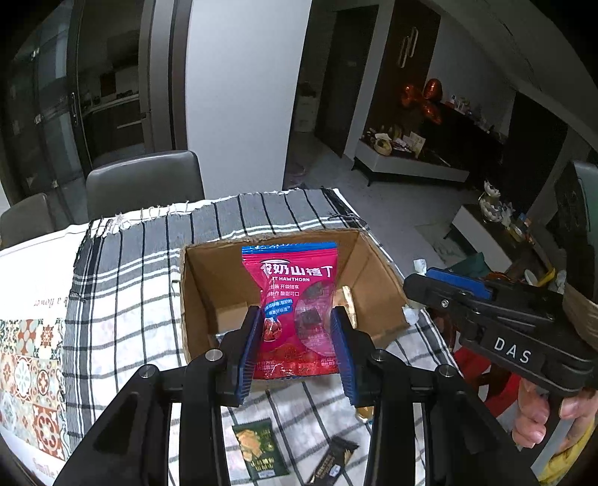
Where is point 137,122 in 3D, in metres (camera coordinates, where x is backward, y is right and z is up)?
(-2.086, -2.060, 1.715)

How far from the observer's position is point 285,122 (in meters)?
1.166

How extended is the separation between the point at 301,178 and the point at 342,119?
1453 millimetres

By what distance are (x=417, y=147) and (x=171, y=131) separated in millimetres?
2384

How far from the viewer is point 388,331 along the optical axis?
0.670ft

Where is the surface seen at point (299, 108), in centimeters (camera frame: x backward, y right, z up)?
(-287.9, 4.2, 212.3)

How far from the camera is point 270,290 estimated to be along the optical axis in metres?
0.122

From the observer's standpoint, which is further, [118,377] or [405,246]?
[405,246]

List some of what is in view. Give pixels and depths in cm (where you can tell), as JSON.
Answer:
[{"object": "open cardboard box", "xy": [209, 284], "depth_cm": 29.3}, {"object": "red hawthorn packet", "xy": [295, 299], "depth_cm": 12.1}, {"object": "green packet", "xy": [259, 454]}]

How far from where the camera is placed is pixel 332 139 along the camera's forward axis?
277.9cm

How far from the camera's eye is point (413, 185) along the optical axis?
99.66 inches

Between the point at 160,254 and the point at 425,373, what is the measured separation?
1.556 feet

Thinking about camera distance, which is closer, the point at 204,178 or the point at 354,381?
the point at 354,381

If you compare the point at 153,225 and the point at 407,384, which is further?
the point at 153,225

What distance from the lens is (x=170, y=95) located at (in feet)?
2.755

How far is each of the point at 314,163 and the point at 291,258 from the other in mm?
2519

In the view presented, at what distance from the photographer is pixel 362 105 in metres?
2.053

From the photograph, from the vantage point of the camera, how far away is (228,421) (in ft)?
0.778
